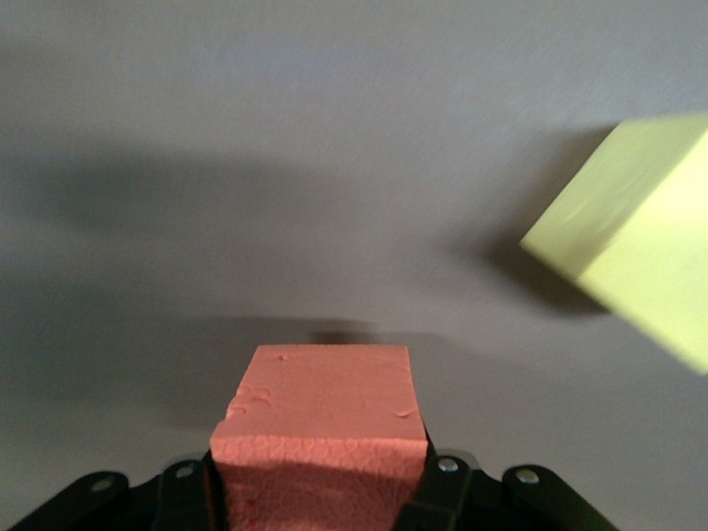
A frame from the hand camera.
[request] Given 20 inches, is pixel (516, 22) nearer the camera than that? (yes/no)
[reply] Yes
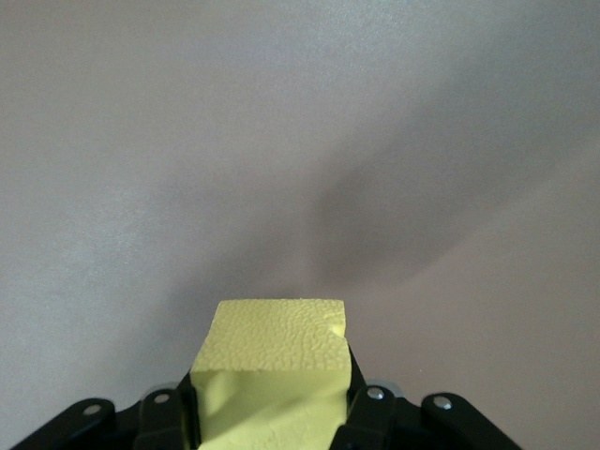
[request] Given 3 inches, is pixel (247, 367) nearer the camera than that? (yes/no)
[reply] No
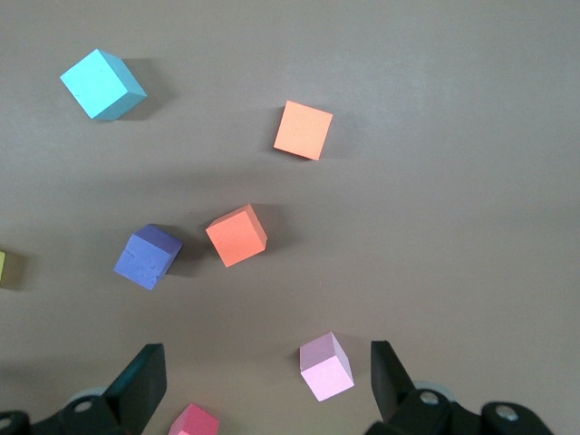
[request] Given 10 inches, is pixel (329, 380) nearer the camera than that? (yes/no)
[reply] No
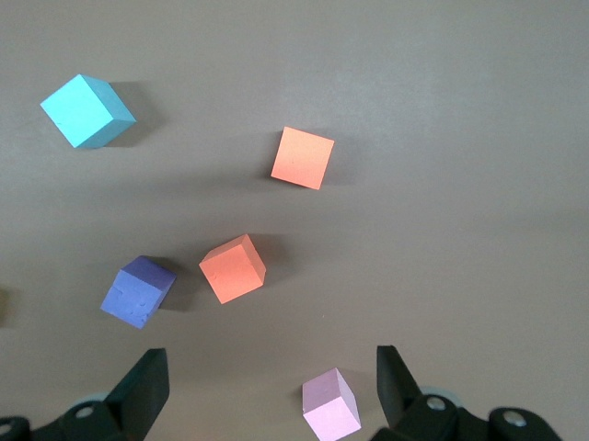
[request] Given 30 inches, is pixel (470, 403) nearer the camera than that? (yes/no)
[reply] Yes
